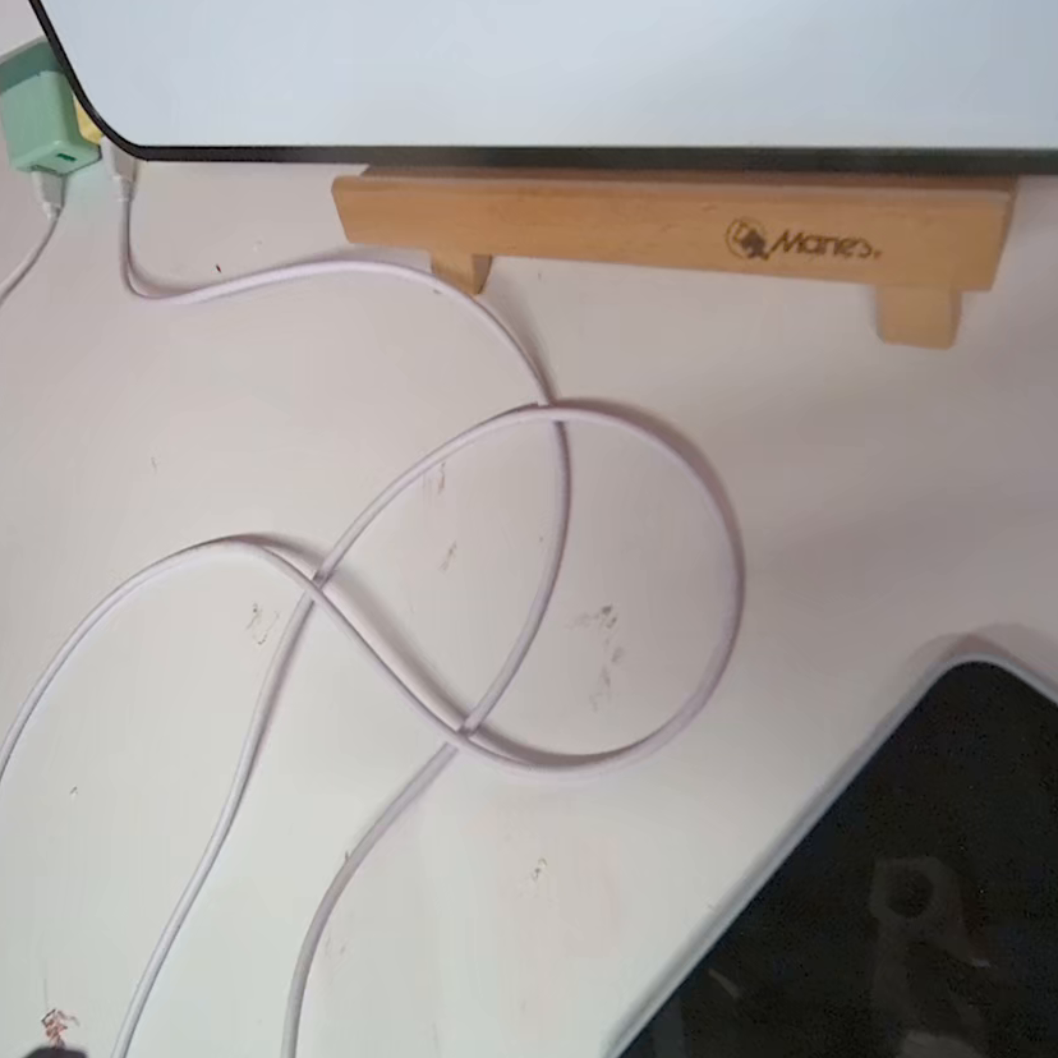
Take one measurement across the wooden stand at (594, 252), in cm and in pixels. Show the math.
Physical span: about 17.8 cm
Endpoints: (377, 246), (997, 264)
Span in pixels = sqrt((997 - 377)^2 + (264 - 246)^2) = 620 px
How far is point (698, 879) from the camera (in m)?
0.234
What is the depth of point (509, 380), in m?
0.304
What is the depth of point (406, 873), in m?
0.270
